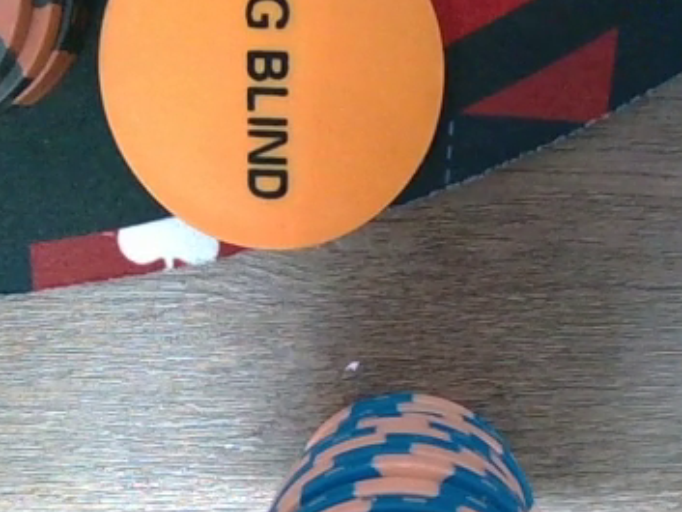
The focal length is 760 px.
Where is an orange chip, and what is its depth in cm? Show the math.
Pixel: (275, 53)
Opposite edges: (101, 66), (443, 66)
Apparent size = 443 − 101 = 342 px
Actual size ≈ 4.8 cm
Depth = focal length × actual size ÷ apparent size = 760 × 4.8 ÷ 342 = 10.7 cm
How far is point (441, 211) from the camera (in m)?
0.116
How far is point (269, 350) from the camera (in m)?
0.123
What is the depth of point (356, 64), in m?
0.104
